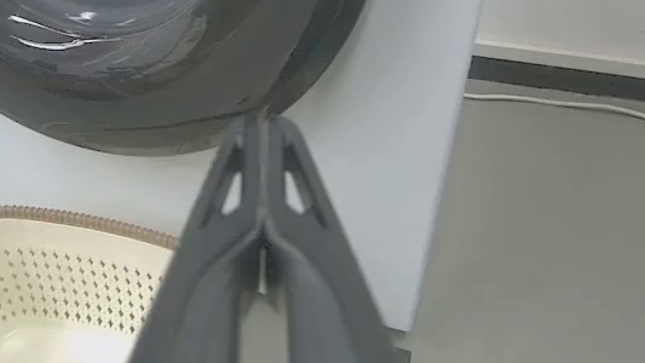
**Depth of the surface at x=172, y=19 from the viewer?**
~17.5 in.

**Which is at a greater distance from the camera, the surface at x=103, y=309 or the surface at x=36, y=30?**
The surface at x=103, y=309.

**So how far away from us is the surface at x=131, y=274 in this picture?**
~23.0 in.

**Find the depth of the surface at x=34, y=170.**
~24.4 in.

